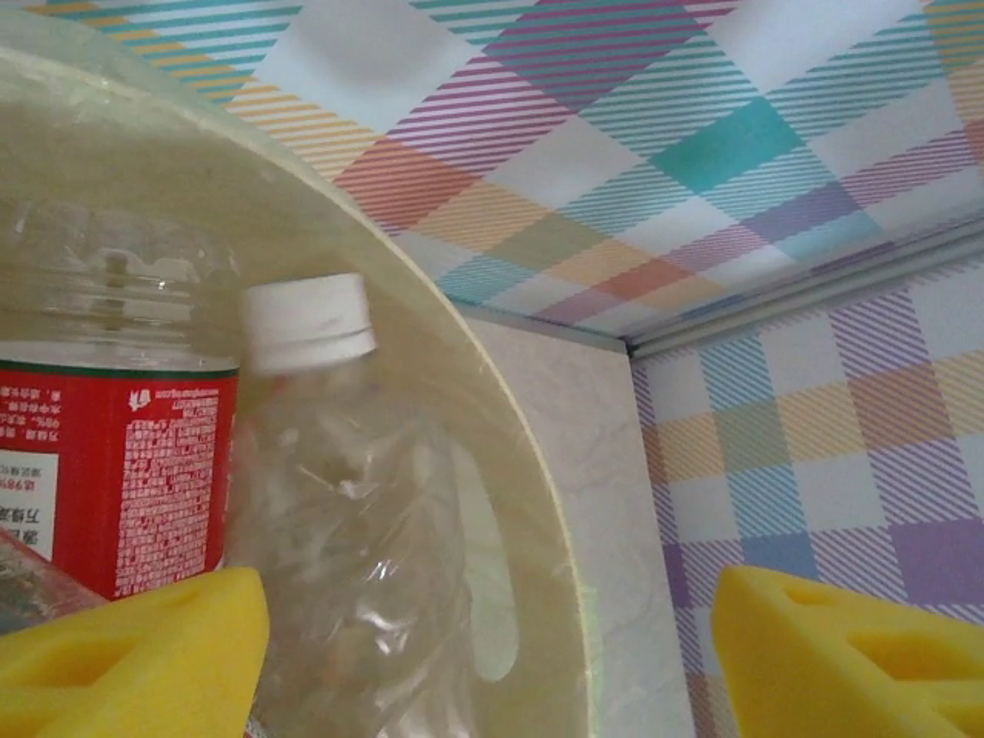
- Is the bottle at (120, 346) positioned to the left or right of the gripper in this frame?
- Confirmed: left.
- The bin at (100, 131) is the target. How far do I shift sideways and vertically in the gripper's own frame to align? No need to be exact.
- Shift 0.08m to the left and 0.06m up.
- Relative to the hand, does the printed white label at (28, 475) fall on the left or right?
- Left, judging by the image.
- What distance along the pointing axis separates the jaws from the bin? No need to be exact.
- Roughly 0.07m.
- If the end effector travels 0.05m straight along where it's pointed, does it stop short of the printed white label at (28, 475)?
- No.
